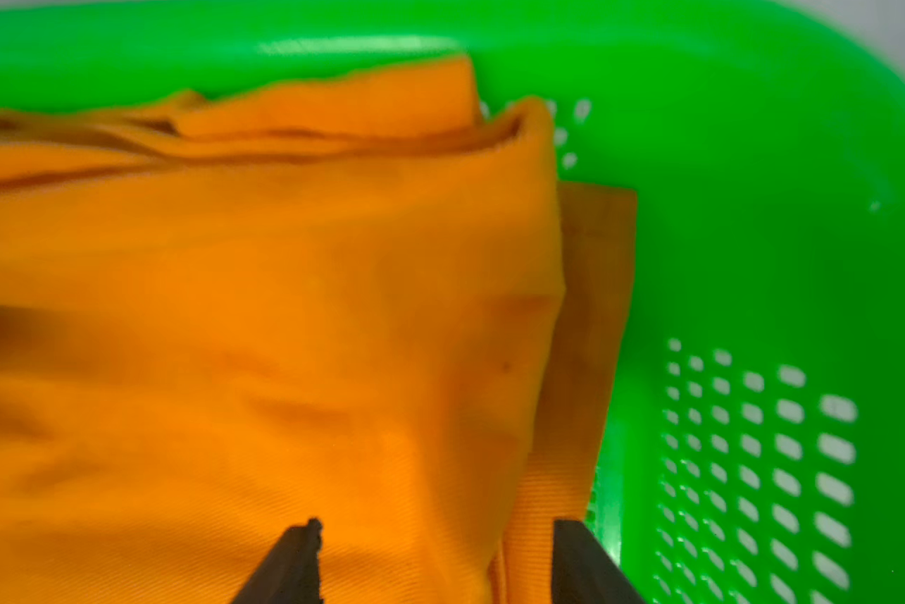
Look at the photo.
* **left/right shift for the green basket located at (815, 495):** Right by 88 millimetres.
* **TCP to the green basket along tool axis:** 15 millimetres.
